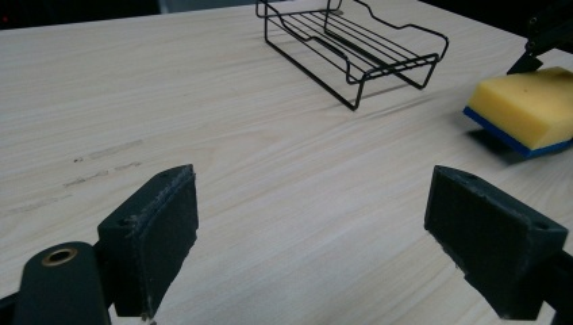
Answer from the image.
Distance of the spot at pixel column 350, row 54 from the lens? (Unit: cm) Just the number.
40.3
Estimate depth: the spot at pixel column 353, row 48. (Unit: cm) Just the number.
41.7
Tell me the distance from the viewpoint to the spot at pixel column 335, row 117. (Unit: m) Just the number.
0.295
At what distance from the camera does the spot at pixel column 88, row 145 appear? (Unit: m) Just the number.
0.243
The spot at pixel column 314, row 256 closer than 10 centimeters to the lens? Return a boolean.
False
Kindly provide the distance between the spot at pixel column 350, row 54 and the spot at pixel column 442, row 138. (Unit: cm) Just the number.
18.6
